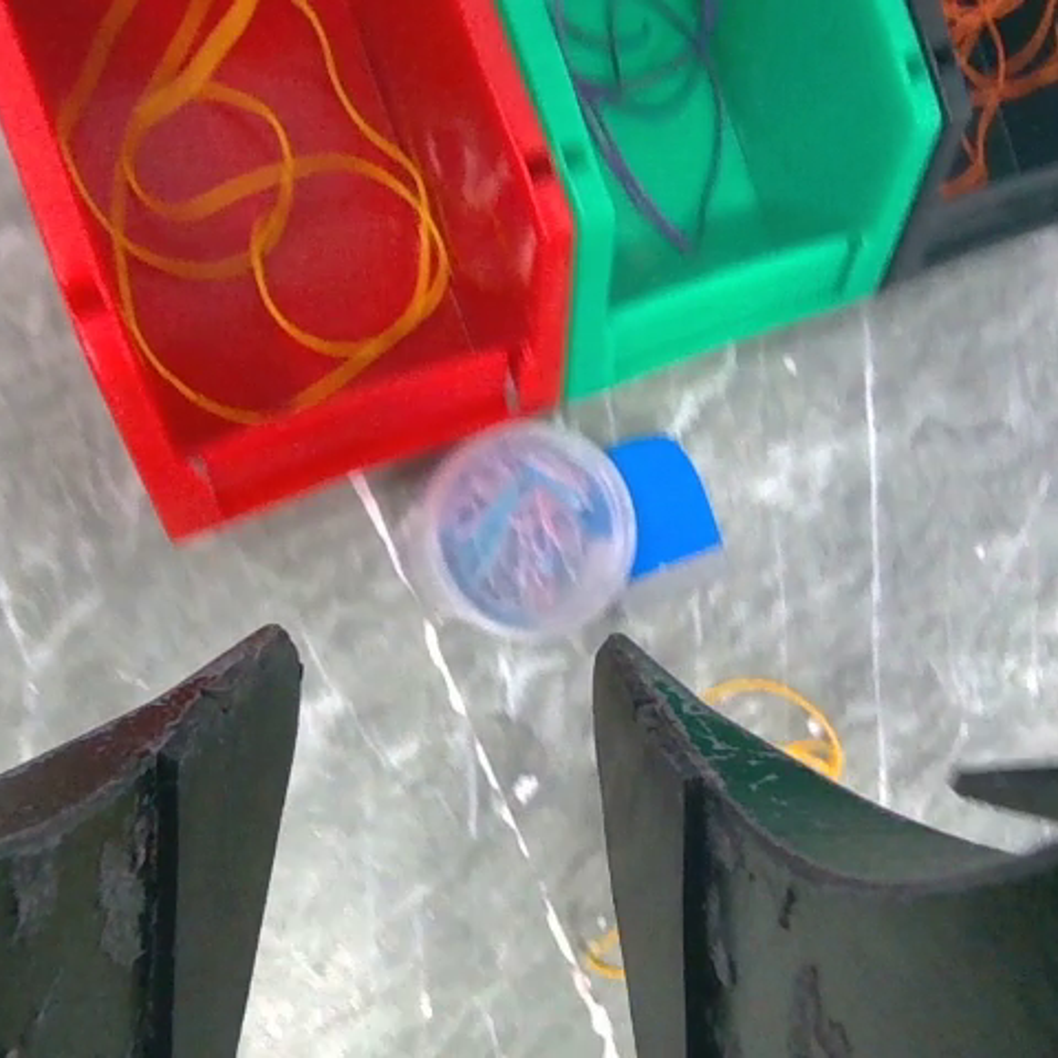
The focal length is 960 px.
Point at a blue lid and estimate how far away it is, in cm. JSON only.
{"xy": [664, 503], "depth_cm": 30.7}
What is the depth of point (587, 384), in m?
0.285
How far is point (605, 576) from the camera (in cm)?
26.9
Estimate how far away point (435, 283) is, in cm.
30.4
